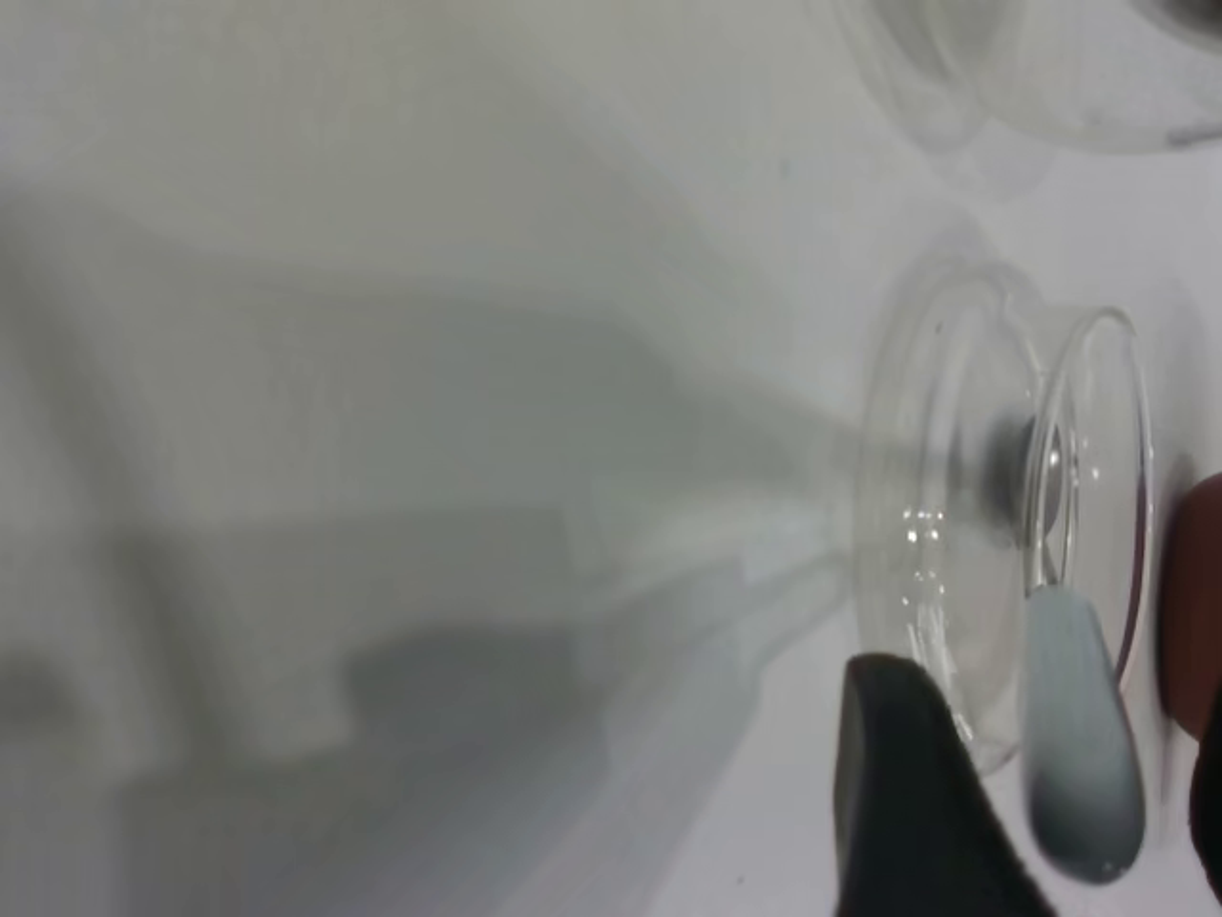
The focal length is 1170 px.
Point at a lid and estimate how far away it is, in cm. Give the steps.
Location: (1003, 467)
Endpoints: (987, 771), (1018, 273)
Size in the image = sqrt((1018 - 987)**2 + (771 - 273)**2) = 499 px
True size ~ 9.7 cm
Depth = focal length * true size / size in the image = 1170 * 9.7 / 499 = 22.7 cm
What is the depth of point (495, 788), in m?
0.111
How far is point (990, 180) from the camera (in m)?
0.216
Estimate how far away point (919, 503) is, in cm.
19.3
